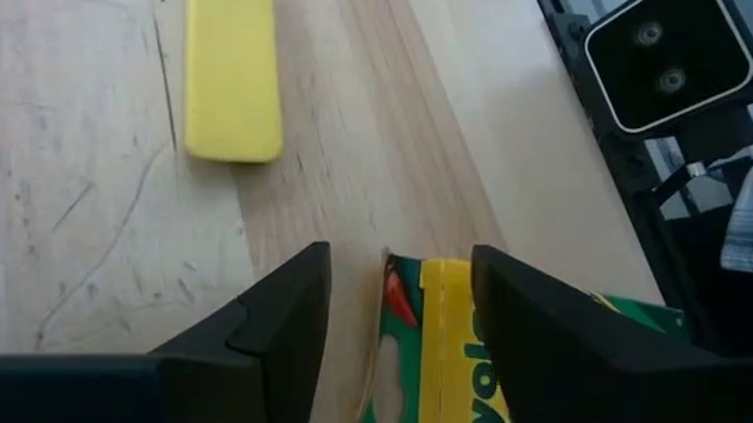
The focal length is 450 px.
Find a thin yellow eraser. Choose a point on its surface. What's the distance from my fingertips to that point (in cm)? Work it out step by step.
Where the fingertips would meet: at (401, 262), depth ≈ 11.0 cm
Thin yellow eraser: at (233, 104), depth ≈ 10.4 cm
Ahead = object depth - fingertip depth = 10.4 - 11.0 = -0.6 cm
Right of the fingertips ≈ -3.9 cm
Down from the fingertips ≈ -3.7 cm
Total distance = √(ahead² + right² + down²) = √((-0.6)² + (-3.9)² + (-3.7)²) = 5.4 cm
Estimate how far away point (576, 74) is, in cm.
17.5
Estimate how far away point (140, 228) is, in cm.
9.6
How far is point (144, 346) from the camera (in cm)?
9.0
